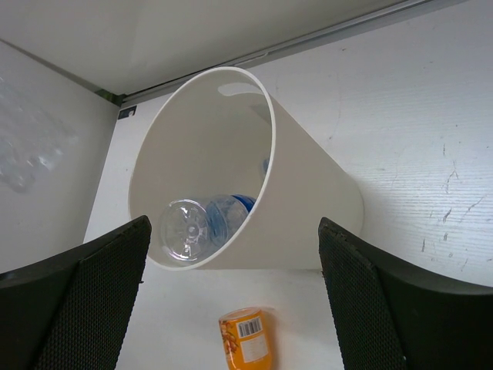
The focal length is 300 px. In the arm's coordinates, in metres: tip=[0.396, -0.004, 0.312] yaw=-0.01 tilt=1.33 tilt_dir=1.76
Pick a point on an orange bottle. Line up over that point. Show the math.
Orange bottle: at (245, 341)
Where the gripper would land: (392, 273)
Offset right in the image ≈ -0.183 m
Offset up in the image ≈ -0.081 m
Image right, in the arm's axes = (cos(yaw), sin(yaw)) = (cos(-0.01), sin(-0.01)) = (1.000, -0.010)
Image up, in the arm's axes = (-sin(yaw), cos(yaw)) = (0.010, 1.000)
Move = offset right * image right + offset up * image up = -0.183 * (1.000, -0.010) + (-0.081) * (0.010, 1.000) = (-0.184, -0.079) m
New position = tip + move = (0.396, -0.004) + (-0.184, -0.079) = (0.212, -0.083) m
Length of the move = sqrt((-0.184)^2 + (-0.079)^2) = 0.200 m
Lined up before the move (within 0.02 m)? 0.200 >= 0.02, so no
